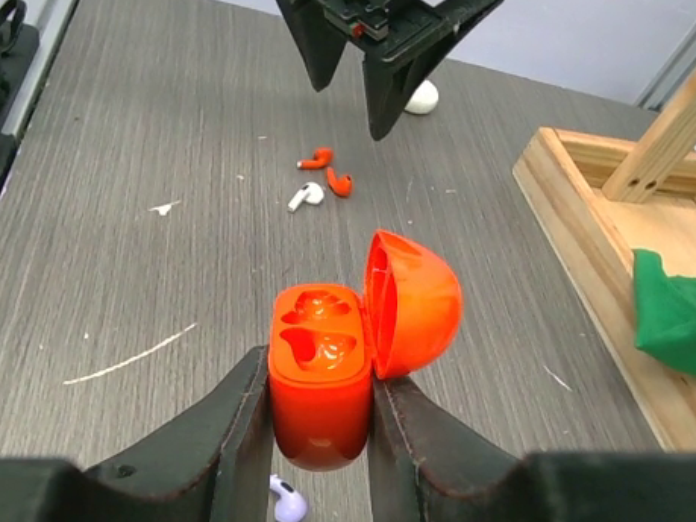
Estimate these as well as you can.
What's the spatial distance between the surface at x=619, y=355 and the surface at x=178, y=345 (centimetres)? ~31.2 cm
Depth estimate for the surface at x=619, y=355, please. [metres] ~0.436 m
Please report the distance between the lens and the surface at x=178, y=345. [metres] ~0.334 m
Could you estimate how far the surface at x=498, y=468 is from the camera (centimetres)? ~7.2 cm
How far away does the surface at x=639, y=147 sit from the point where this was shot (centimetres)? ~55.2 cm
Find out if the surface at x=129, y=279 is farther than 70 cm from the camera no
